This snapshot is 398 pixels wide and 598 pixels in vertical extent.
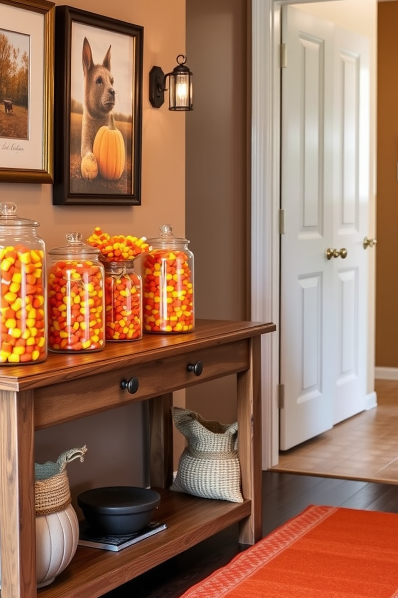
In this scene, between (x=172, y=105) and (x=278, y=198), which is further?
(x=278, y=198)

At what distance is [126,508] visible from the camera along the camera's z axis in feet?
9.61

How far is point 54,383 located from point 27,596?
508 millimetres

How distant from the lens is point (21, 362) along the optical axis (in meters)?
2.44

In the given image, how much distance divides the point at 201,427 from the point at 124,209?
0.81 metres

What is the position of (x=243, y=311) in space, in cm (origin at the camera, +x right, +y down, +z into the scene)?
(21, 6, 458)

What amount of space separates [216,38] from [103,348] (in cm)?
198

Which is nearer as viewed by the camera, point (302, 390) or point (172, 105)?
point (172, 105)

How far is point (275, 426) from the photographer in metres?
4.68

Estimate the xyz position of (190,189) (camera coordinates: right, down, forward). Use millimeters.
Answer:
(-35, -453, 4083)

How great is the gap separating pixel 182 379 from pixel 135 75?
111 centimetres

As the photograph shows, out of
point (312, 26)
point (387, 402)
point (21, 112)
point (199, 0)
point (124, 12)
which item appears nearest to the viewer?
point (21, 112)

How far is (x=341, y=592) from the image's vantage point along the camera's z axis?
2.94 metres

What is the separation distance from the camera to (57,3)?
3.01 m

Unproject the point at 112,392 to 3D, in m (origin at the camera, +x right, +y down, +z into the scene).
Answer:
(-0.23, 0.25, 2.64)

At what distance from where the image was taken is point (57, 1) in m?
3.01

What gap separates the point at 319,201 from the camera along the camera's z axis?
5.03 m

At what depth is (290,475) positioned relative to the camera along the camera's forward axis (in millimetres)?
4434

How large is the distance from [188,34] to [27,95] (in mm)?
1306

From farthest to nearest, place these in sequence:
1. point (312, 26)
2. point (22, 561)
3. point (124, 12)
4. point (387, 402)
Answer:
point (387, 402), point (312, 26), point (124, 12), point (22, 561)

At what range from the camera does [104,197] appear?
3.26 m

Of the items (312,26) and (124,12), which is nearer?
(124,12)

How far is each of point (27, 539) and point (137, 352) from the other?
0.61m
